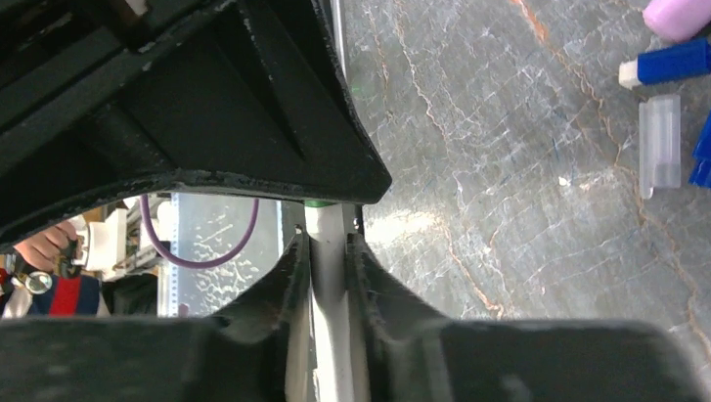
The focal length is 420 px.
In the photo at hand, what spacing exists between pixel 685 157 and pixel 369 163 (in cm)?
14.4

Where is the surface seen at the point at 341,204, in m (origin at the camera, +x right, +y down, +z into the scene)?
(-0.005, 0.001, 0.138)

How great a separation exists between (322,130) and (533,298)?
0.551 ft

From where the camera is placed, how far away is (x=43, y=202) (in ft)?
0.239

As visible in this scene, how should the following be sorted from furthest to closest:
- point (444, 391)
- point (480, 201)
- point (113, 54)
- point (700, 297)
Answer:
1. point (480, 201)
2. point (700, 297)
3. point (113, 54)
4. point (444, 391)

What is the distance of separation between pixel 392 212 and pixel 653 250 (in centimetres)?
16.6

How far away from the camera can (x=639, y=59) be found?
0.190m

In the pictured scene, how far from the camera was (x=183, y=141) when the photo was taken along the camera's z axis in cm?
9.2

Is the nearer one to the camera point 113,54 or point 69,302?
point 113,54

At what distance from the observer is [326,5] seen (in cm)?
40.2

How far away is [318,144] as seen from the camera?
126 mm

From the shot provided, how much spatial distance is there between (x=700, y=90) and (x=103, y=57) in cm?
22.2

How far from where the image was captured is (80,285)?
96.2 centimetres

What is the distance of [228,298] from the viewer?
527mm

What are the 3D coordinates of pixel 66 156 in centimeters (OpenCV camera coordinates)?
(-5.5, -0.9, 7.7)

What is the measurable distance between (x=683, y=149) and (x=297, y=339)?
0.192 meters

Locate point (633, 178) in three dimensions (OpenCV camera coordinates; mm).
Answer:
(129, -11, 202)

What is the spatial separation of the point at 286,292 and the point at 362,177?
59mm

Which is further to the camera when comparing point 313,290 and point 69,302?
point 69,302

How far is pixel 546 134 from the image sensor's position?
0.234 meters

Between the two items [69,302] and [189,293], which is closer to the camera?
[189,293]

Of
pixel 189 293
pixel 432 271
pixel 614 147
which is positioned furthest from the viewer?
pixel 189 293

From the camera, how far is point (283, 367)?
6.0 cm
